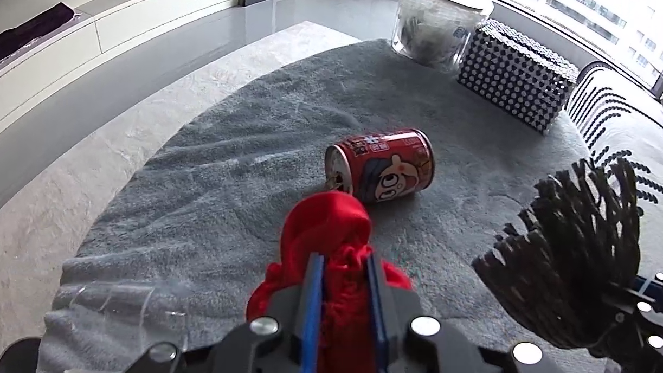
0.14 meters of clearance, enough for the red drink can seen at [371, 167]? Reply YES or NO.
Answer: YES.
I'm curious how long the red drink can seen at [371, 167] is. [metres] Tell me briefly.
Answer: It's 0.104 meters long.
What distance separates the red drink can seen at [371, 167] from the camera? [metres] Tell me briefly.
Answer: It's 0.283 meters away.
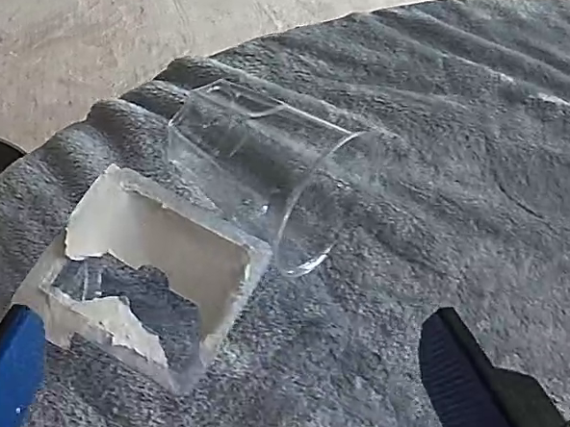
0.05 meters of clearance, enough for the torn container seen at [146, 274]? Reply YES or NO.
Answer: NO.
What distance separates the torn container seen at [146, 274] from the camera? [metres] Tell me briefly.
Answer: It's 0.224 meters away.
